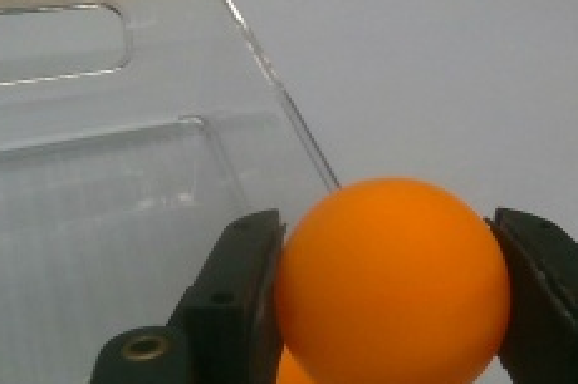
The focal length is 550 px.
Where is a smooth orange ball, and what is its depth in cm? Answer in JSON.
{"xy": [390, 279], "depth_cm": 6.9}
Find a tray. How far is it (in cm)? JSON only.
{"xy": [54, 124], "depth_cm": 25.7}
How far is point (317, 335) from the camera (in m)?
0.074
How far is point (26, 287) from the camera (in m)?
0.208
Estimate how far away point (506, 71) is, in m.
0.355
